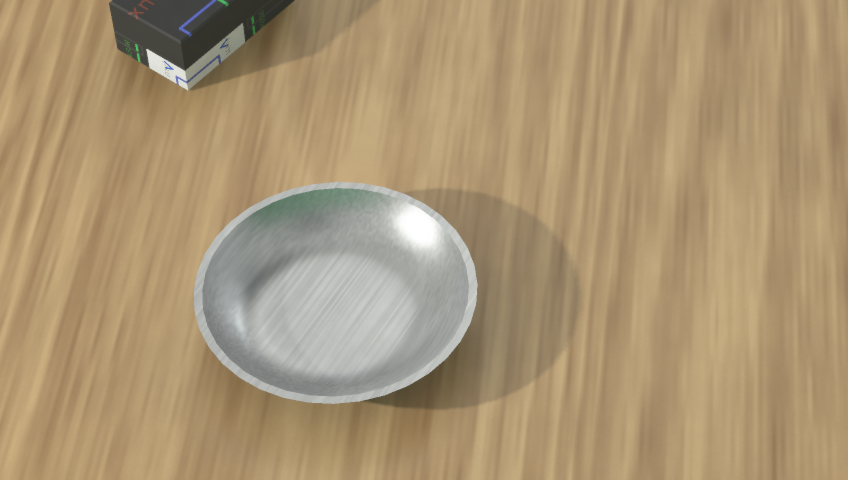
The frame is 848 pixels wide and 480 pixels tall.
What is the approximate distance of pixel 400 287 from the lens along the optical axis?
70.5 cm

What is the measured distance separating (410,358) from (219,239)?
0.08 metres

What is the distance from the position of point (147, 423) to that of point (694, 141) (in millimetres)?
239

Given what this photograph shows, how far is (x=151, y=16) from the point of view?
2.513ft

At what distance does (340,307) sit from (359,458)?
6.3cm

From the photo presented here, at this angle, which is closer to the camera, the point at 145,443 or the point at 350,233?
the point at 145,443

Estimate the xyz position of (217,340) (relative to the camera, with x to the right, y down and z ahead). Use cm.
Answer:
(-7.2, 3.5, 67.5)

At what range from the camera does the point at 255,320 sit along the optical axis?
696mm

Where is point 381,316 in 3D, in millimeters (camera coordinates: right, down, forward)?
(-15, 27, 697)

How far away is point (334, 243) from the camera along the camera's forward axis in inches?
28.29

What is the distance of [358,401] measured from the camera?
657 mm

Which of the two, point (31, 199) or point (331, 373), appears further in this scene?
point (31, 199)

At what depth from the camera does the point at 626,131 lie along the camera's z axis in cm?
75.9

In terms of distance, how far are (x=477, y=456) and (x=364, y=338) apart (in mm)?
62

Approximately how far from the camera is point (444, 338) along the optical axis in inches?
26.74

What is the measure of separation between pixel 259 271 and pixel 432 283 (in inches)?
2.50

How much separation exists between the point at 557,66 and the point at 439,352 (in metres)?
0.16

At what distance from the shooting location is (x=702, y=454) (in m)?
0.66

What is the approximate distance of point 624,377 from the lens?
26.89 inches

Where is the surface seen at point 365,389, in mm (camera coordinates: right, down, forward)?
(-20, 51, 669)
